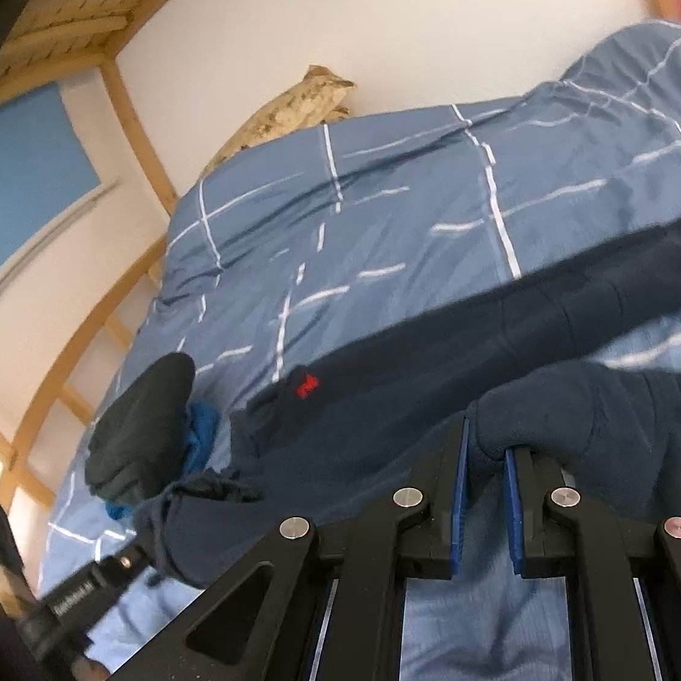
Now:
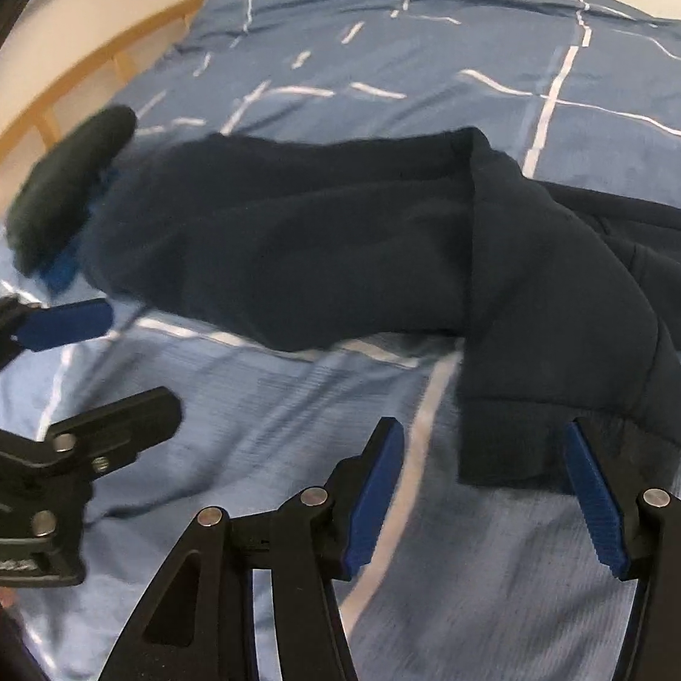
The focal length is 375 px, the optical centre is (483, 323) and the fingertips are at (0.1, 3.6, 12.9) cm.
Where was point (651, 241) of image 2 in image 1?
[612, 265]
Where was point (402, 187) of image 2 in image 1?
[467, 333]
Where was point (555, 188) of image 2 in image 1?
[539, 272]
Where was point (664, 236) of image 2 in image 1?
[617, 258]
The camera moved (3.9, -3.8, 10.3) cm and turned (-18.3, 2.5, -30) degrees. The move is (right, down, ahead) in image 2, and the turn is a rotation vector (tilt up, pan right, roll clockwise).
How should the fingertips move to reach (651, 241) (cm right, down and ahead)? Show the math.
Match in image 1: (612, 265)
Lens distortion: too large to triangulate
Estimated depth: about 19.9 cm
Right of the camera: about 9.8 cm
Down from the camera: about -4.8 cm
From the fingertips = (right, down, depth) - fingertips = (9.8, -4.8, 19.9) - (0.1, 3.6, 12.9) = (9.7, -8.4, 7.0) cm
Between the fingers? no
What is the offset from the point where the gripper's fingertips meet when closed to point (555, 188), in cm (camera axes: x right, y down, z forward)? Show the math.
Match in image 1: (539, 272)
Lens distortion: too large to triangulate
Estimated depth: about 22.7 cm
Right of the camera: about 4.6 cm
Down from the camera: about -8.6 cm
From the fingertips = (right, down, depth) - fingertips = (4.6, -8.6, 22.7) - (0.1, 3.6, 12.9) = (4.5, -12.2, 9.8) cm
Between the fingers? no
